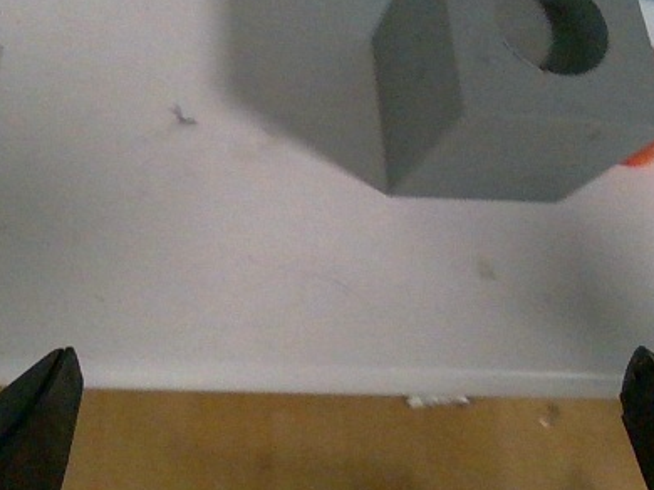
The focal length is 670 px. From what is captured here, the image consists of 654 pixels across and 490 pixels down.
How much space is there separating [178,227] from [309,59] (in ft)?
0.361

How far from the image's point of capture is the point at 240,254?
0.284 m

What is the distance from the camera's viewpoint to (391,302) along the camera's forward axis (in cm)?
29.6

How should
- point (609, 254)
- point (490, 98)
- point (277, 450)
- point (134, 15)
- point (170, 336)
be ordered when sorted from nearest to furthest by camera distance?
point (490, 98) < point (170, 336) < point (134, 15) < point (609, 254) < point (277, 450)

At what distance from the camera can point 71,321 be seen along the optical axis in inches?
10.11

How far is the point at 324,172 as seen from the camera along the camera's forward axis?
12.14 inches

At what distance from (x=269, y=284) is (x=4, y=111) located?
137mm

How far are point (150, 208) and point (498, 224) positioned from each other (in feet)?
0.533

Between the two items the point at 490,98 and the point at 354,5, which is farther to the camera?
the point at 354,5

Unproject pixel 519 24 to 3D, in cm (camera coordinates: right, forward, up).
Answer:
(7.9, 27.7, 9.1)

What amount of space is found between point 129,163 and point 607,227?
232mm

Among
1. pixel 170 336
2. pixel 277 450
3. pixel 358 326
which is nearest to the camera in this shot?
pixel 170 336

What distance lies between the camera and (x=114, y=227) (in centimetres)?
27.4

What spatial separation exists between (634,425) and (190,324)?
0.640 ft

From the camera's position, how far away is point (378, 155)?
0.319 meters

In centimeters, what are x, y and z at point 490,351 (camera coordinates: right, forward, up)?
(7.1, 30.0, -4.6)

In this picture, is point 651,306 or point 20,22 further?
point 651,306

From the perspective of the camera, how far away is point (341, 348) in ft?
0.926

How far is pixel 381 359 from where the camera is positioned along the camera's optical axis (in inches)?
11.21

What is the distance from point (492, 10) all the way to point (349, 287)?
0.413 ft

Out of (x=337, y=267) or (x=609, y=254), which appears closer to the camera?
(x=337, y=267)

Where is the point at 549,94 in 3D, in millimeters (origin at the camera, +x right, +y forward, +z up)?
(82, 251, 56)

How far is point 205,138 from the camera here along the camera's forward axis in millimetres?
299
